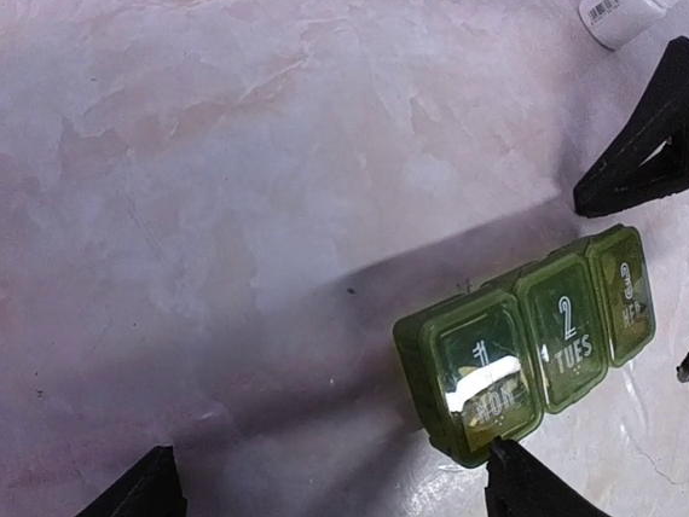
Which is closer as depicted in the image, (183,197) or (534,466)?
(534,466)

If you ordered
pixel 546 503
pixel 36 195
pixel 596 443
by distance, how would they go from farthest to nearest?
1. pixel 596 443
2. pixel 36 195
3. pixel 546 503

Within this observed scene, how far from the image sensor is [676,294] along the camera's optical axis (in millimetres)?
159

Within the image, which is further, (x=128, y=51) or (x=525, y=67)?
(x=525, y=67)

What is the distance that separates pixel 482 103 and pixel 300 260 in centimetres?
8.9

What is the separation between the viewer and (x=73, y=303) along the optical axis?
0.10 metres

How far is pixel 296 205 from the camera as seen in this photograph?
0.12 metres

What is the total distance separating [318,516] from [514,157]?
133mm

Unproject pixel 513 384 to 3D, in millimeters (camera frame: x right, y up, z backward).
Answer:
(42, -31, -98)

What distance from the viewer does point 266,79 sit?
123 mm

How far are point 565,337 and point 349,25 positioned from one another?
0.12 metres

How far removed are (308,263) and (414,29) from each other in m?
0.10

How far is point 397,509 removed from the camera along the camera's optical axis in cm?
10.9

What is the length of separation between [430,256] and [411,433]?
5.2 centimetres

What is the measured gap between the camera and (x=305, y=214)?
0.386 feet

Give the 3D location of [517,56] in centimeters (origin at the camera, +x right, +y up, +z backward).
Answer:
(7.3, 8.4, -15.5)

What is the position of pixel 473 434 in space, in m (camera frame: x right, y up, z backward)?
(0.031, -0.042, -0.094)

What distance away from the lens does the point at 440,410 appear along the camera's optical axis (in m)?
0.09

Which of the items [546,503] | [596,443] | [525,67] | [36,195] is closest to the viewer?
[546,503]

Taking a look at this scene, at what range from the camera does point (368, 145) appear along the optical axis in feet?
0.42

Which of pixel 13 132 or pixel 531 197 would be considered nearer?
pixel 13 132

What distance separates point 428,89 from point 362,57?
1.00 inches

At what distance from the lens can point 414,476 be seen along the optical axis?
0.11 m
